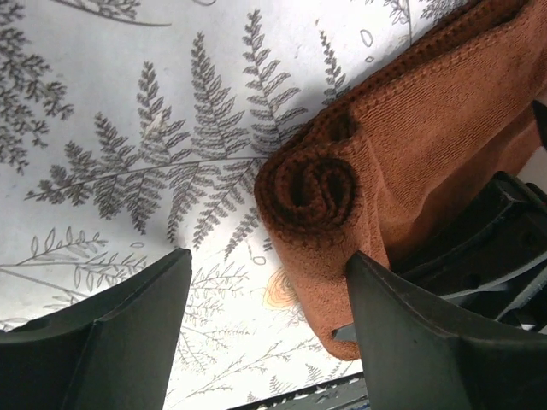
depth to the spot at pixel (257, 215): 16.5 centimeters.
the spot at pixel (449, 333) depth from viewpoint: 6.6 centimeters.
farther from viewpoint the spot at pixel (77, 260) vs the spot at pixel (238, 193): The spot at pixel (238, 193).
the spot at pixel (355, 136) vs the spot at pixel (468, 243) farther: The spot at pixel (468, 243).
the spot at pixel (448, 287) depth (from camera): 19.3 centimeters.
Distance (the spot at pixel (257, 215), the spot at pixel (238, 193)): 1.7 centimeters.
Distance (the spot at pixel (355, 136), the spot at pixel (77, 260)): 11.3 centimeters.
